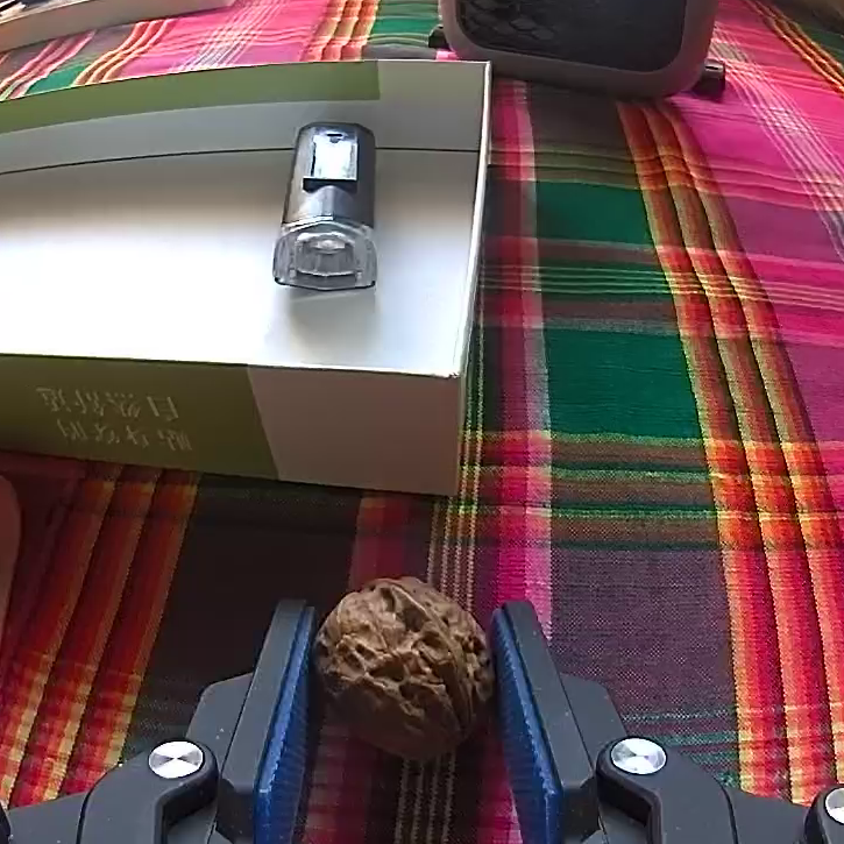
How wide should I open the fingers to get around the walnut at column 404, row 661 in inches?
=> 1.2
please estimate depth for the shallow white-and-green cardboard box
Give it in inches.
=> 7.5
